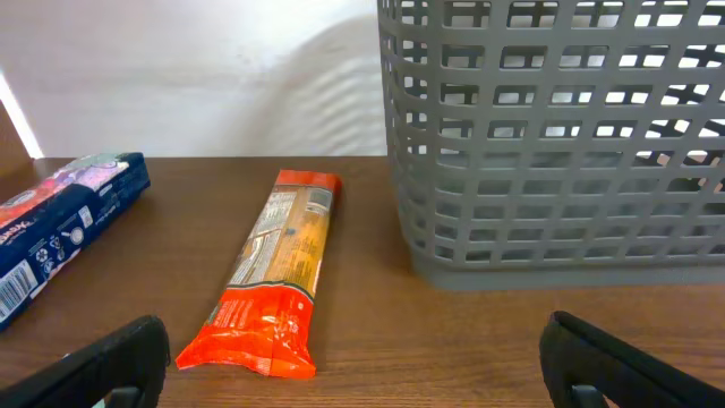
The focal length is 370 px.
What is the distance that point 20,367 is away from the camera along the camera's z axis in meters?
0.276

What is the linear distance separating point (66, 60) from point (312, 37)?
37.3cm

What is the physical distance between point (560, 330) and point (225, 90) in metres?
0.587

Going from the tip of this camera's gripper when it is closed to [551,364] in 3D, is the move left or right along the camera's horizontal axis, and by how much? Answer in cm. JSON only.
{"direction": "right", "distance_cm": 4.8}

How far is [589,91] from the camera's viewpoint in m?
0.235

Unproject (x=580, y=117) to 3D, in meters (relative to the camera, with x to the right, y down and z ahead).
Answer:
(0.135, -0.055, 0.227)

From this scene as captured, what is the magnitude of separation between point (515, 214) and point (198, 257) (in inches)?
12.37

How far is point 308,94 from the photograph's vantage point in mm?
575

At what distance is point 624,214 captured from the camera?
0.935 ft

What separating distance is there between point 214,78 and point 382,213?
13.32 inches

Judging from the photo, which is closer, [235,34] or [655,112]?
[655,112]

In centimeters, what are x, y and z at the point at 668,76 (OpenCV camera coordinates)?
(17.9, -7.5, 21.3)

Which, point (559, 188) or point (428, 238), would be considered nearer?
point (559, 188)

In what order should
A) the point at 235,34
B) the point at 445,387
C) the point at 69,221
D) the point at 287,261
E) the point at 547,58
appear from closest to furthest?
the point at 547,58 < the point at 445,387 < the point at 287,261 < the point at 69,221 < the point at 235,34

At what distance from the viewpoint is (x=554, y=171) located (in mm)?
251

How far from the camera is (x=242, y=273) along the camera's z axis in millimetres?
318

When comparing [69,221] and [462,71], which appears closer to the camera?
[462,71]

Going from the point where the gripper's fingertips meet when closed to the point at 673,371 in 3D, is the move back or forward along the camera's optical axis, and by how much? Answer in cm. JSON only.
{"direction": "back", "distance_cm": 3.1}

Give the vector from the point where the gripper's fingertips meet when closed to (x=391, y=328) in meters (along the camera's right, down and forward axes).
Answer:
(0.025, 0.070, 0.215)

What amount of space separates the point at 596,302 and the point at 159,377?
361 millimetres

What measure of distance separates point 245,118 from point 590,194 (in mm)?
503

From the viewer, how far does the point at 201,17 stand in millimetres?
518

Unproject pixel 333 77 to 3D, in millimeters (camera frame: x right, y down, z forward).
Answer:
(-45, -195, 562)

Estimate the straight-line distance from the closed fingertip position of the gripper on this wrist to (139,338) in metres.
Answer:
0.051

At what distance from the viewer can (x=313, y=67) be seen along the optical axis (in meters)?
0.554

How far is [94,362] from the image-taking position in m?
0.069

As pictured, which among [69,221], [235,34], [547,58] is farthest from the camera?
[235,34]
